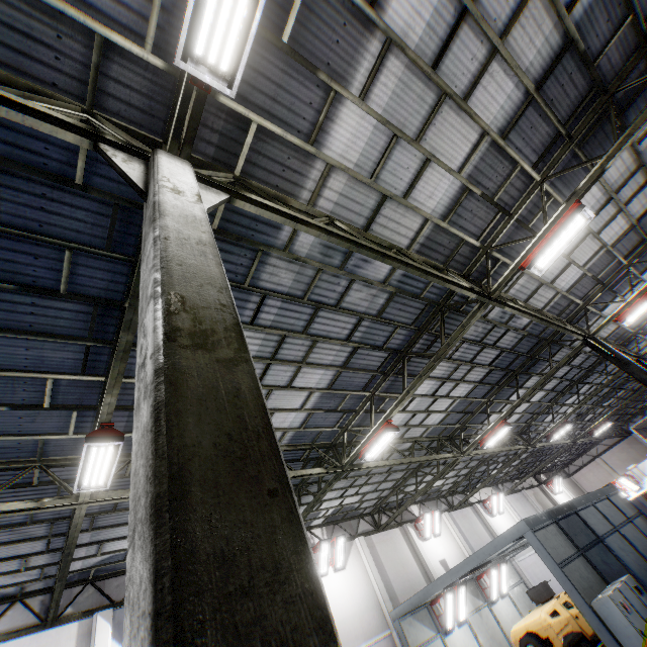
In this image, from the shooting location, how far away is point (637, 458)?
32.5 m

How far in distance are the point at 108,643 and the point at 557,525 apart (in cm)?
1585

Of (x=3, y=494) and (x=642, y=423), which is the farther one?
(x=642, y=423)

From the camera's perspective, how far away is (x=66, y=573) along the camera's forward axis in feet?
28.9

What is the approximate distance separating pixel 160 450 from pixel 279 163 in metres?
5.40

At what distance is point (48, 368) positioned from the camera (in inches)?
243

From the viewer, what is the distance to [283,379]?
29.4 feet

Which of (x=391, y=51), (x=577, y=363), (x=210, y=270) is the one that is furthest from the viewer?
(x=577, y=363)

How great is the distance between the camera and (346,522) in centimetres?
1869

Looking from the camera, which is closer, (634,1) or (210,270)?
(210,270)

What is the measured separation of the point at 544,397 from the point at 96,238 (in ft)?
71.3

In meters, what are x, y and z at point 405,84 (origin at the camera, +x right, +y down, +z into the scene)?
(1.37, -3.99, 5.40)

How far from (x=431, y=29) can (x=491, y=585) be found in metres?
22.7

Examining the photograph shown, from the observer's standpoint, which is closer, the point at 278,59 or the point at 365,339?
the point at 278,59

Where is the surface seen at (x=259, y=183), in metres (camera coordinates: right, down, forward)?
(-1.09, -2.38, 5.51)

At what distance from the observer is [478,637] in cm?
1496

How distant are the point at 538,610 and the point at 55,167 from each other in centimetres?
1990

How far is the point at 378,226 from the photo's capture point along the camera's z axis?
6.98m

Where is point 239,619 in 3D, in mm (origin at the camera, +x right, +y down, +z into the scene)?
(-196, 688, 753)

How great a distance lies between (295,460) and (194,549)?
12136 mm

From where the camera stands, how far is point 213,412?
1178 mm

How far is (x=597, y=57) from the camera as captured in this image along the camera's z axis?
6.37 metres

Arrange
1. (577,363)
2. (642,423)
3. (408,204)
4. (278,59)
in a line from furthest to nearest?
(642,423)
(577,363)
(408,204)
(278,59)
